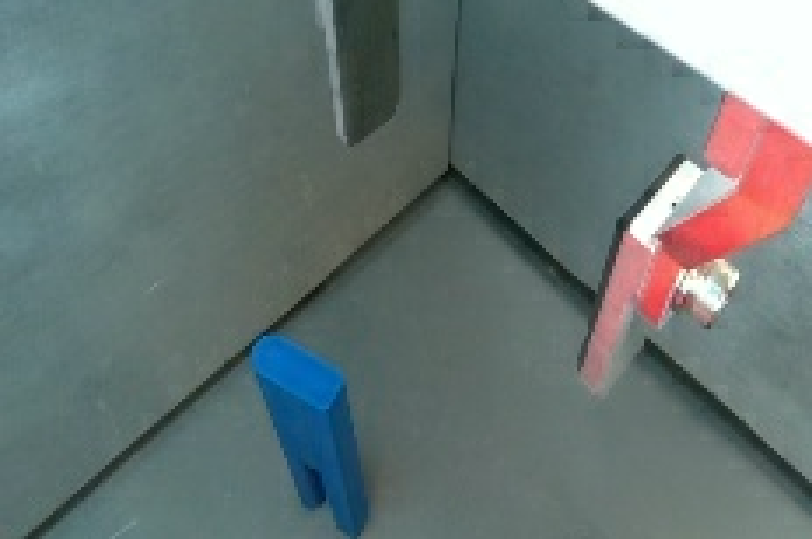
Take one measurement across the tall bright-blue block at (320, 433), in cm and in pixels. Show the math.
True span ≈ 9.9 cm
Opposite edges: (285, 337), (357, 534)
Span in pixels = √((357 − 285)² + (534 − 337)²) = 210 px
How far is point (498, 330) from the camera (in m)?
0.35
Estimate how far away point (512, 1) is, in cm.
38.4
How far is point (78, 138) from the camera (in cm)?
28.7
